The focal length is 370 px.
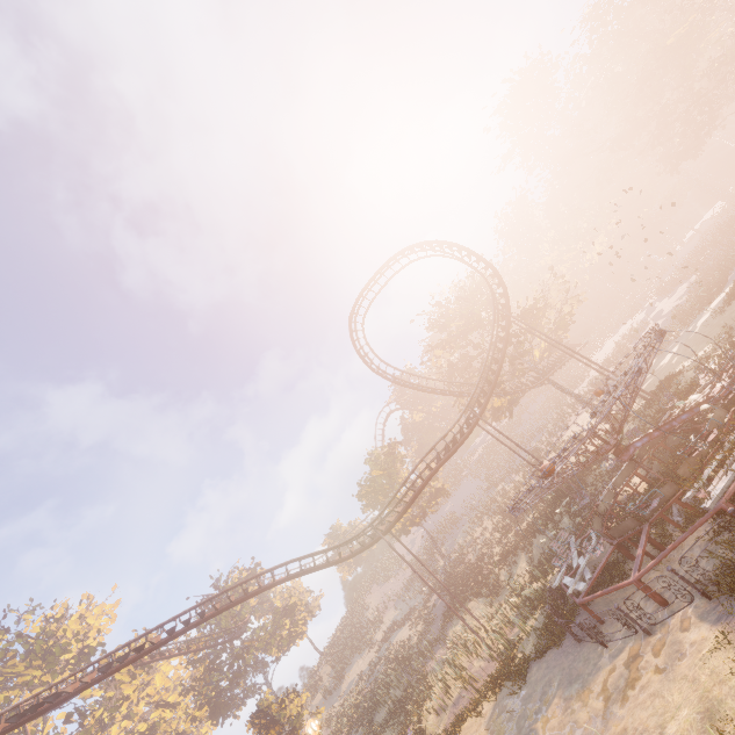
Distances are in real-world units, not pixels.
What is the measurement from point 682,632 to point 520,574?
829 inches

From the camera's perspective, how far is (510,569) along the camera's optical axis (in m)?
28.9

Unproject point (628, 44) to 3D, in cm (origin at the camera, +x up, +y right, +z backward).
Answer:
(4352, 3530, -5044)

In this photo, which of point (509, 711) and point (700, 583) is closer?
point (700, 583)

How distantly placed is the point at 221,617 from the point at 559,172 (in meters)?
77.1

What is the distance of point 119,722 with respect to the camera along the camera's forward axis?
40442mm

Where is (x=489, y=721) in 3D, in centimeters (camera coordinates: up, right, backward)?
(-1422, 490, -1482)

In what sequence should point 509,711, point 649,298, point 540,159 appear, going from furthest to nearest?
point 540,159 → point 649,298 → point 509,711

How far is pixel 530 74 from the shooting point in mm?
61111

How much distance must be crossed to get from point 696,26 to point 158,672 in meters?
103

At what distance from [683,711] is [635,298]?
66552mm

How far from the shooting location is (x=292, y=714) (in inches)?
1100

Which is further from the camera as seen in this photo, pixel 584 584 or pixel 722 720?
pixel 584 584

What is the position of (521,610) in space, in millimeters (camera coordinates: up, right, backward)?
(-14341, 9128, -21847)

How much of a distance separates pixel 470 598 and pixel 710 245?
48657mm

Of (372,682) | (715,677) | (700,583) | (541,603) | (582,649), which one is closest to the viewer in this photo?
(715,677)

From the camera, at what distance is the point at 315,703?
48.3m

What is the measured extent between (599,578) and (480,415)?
42.9ft

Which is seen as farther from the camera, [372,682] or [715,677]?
[372,682]

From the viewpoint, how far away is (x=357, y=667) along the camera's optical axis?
45381 mm

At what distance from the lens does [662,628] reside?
31.2 ft

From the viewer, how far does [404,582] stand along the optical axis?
5414cm

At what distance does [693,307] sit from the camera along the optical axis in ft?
124
